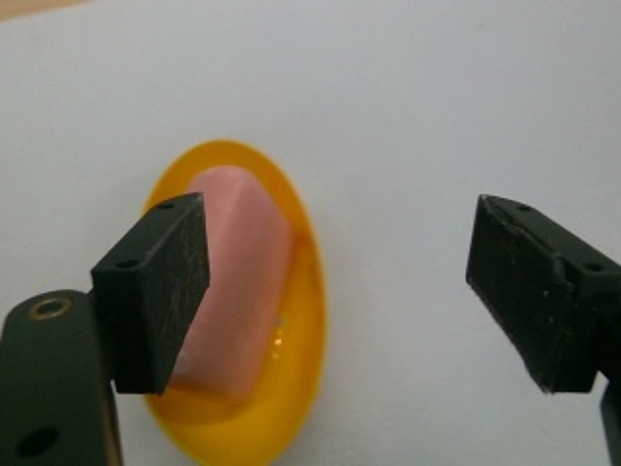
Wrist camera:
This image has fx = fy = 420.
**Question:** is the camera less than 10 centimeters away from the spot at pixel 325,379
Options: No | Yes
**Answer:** No

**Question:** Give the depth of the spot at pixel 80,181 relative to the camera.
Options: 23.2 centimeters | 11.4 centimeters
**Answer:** 23.2 centimeters

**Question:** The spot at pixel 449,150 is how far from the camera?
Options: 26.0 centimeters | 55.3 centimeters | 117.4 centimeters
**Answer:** 26.0 centimeters

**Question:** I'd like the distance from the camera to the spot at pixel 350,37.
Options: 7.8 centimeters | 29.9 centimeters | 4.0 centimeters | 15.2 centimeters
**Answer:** 29.9 centimeters

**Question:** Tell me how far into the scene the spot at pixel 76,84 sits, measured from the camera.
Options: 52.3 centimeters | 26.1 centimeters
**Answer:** 26.1 centimeters

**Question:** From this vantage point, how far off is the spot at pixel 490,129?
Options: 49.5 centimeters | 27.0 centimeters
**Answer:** 27.0 centimeters

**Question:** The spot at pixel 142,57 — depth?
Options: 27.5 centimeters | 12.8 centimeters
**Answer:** 27.5 centimeters

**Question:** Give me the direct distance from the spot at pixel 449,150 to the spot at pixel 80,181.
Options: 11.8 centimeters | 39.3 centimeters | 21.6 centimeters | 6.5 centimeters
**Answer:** 21.6 centimeters

